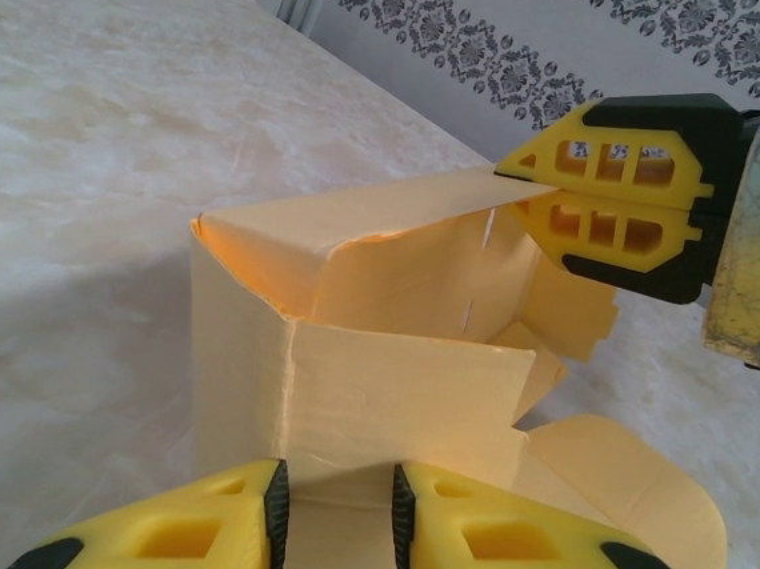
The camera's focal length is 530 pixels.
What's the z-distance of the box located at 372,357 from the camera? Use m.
The box located at 372,357 sits 0.084 metres from the camera.
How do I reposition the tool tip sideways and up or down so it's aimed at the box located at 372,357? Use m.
Lining up the fingers on the box located at 372,357 means moving them 0.005 metres right and 0.026 metres up.
